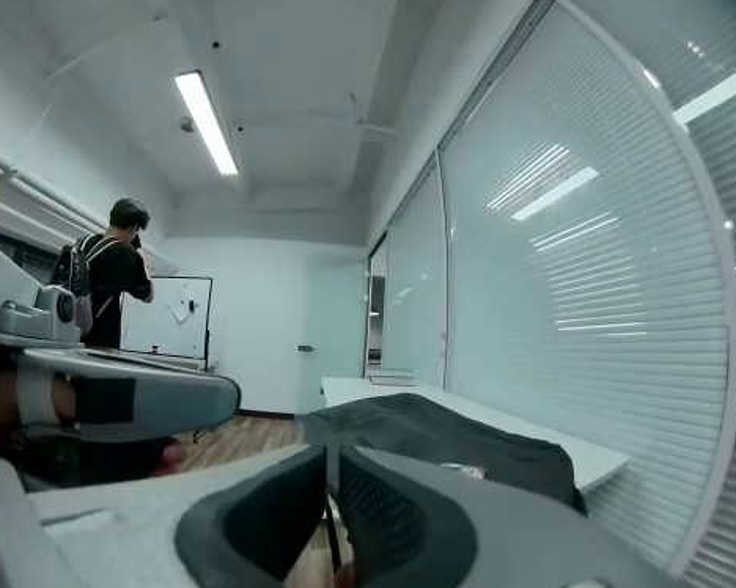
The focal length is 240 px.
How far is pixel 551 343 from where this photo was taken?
2.133 feet

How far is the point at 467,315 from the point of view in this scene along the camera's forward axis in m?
1.103

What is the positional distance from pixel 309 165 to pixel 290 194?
1.876ft

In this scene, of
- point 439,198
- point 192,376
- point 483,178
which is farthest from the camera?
point 439,198

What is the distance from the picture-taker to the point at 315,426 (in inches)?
14.95

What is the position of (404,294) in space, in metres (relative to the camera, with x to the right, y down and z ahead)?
(0.300, 0.004, 1.941)

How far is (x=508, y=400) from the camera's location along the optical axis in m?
0.761

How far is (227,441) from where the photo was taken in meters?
1.934

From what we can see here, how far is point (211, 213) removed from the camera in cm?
322.0

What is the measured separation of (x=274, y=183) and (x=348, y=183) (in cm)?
116.1

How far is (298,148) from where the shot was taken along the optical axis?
2881 mm

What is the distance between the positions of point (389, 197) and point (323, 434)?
2.636 metres

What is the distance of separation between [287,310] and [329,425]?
2.948m

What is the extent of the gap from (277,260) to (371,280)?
1387mm

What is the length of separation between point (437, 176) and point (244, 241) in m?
2.835

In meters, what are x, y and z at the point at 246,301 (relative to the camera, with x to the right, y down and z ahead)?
(-1.693, 0.067, 3.057)

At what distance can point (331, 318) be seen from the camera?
3.250 metres

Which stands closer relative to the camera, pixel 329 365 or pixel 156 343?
pixel 156 343

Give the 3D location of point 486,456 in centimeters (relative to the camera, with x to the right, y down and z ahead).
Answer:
(20.8, 26.1, 32.7)

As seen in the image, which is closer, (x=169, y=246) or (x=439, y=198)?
(x=439, y=198)

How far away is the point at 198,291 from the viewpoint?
2.290 m

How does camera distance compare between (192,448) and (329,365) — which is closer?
(192,448)

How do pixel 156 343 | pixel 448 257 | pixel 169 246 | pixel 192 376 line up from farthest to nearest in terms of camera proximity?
pixel 169 246 > pixel 156 343 > pixel 448 257 > pixel 192 376
